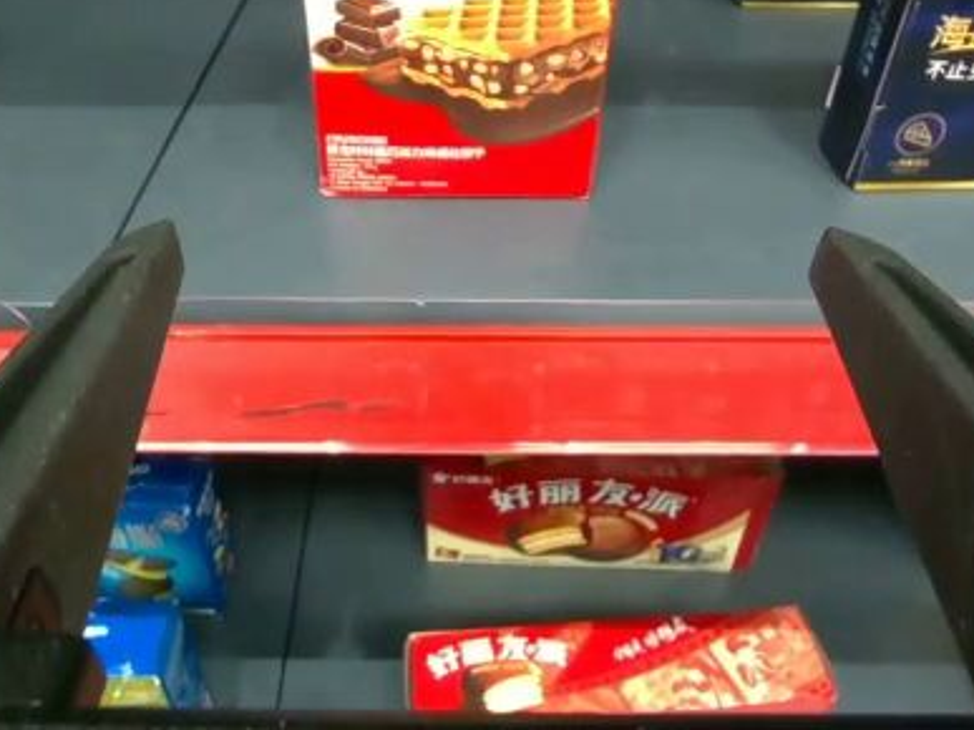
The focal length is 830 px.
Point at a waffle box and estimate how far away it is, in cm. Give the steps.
Position in the image: (459, 1)
Endpoints: (305, 11), (615, 11)
Size in the image = 615 - 305 = 310 px
Real size ~ 9.5 cm
Depth = focal length * real size / size in the image = 830 * 9.5 / 310 = 25.4 cm
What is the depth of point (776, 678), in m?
0.448
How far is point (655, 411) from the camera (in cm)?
24.7
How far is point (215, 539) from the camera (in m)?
0.575
